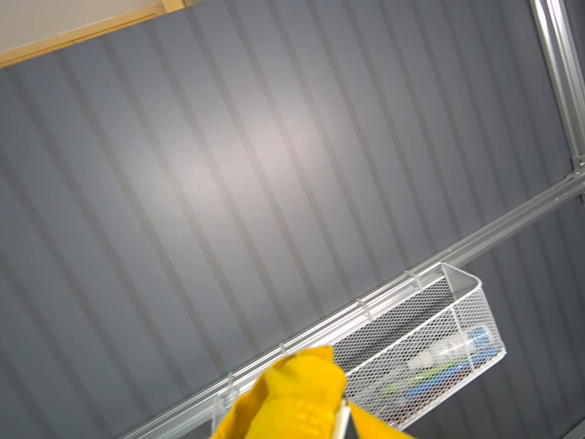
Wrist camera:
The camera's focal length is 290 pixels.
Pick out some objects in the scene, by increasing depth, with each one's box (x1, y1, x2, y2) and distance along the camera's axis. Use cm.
white plastic tube: [407, 325, 492, 371]; 42.5 cm
green pen: [379, 356, 468, 397]; 42.7 cm
white wire mesh basket: [333, 263, 506, 430]; 44.1 cm

